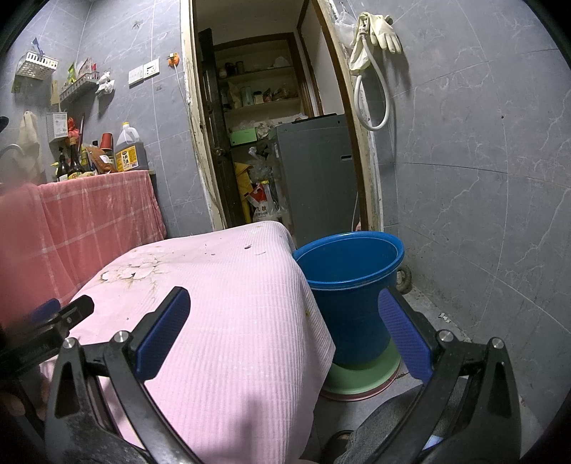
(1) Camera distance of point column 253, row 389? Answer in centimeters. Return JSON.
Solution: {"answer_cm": 13.8}
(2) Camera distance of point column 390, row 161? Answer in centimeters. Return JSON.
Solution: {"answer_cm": 88.0}
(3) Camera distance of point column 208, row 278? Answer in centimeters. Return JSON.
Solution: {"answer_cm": 28.4}
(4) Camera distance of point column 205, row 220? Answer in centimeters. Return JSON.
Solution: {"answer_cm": 90.4}
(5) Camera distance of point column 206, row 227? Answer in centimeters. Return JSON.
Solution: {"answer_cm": 91.2}
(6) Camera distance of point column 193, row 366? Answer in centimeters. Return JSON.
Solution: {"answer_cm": 14.8}
